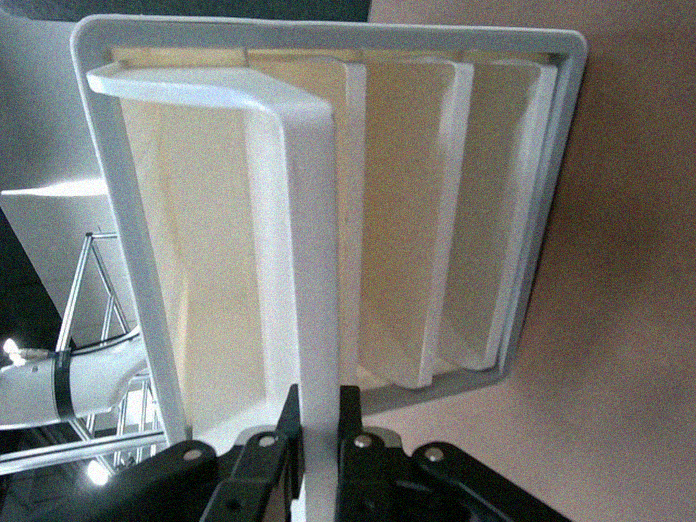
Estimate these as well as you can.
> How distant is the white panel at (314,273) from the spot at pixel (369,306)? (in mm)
~208 mm
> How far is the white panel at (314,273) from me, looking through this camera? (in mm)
~115 mm
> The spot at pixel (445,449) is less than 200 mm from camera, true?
yes
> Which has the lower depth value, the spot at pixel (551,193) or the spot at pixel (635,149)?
the spot at pixel (635,149)
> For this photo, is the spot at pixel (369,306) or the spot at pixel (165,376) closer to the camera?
the spot at pixel (165,376)
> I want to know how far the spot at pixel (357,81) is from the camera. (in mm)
~240 mm
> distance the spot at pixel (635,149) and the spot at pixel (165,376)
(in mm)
~309 mm
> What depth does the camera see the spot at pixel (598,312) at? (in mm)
~281 mm
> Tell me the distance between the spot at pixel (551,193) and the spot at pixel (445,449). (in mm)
~251 mm
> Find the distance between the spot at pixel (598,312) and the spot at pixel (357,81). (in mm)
~217 mm
